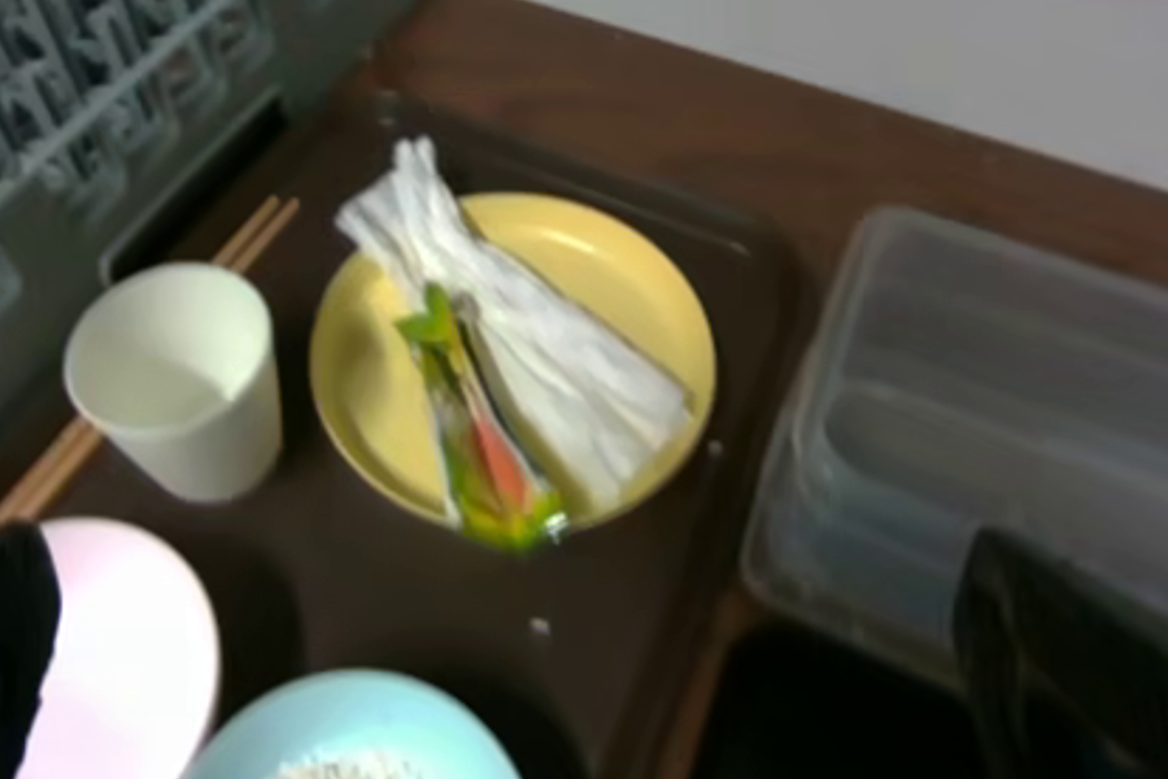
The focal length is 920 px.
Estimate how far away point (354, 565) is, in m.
0.38
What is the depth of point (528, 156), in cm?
52.6
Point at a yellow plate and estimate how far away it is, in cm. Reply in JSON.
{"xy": [593, 258], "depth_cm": 47.2}
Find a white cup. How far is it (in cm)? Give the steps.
Location: (173, 345)
Edges: (109, 292), (275, 457)
Apparent size = sqrt((275 - 109)**2 + (457 - 292)**2) = 234 px
Physical size ~ 9.5 cm
Depth = focal length * physical size / apparent size = 920 * 9.5 / 234 = 37.4 cm
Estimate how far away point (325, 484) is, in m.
0.40
